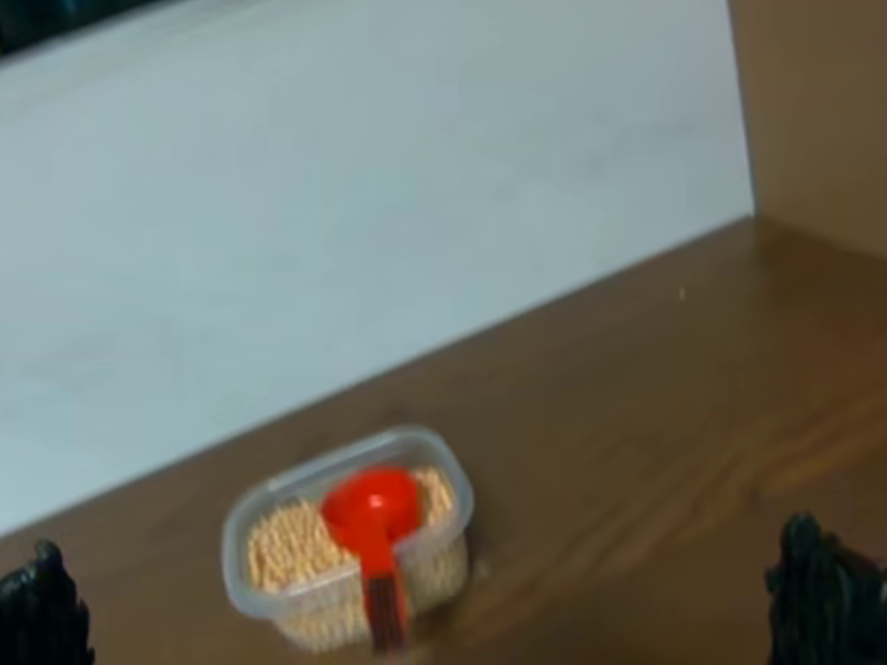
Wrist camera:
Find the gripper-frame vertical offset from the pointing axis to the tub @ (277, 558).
Down by 23.1cm
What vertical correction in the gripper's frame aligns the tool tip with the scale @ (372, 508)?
Down by 19.7cm
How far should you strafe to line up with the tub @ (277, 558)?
Left by 8.7cm
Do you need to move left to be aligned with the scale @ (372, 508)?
Yep
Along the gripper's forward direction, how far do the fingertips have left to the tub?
28.3cm
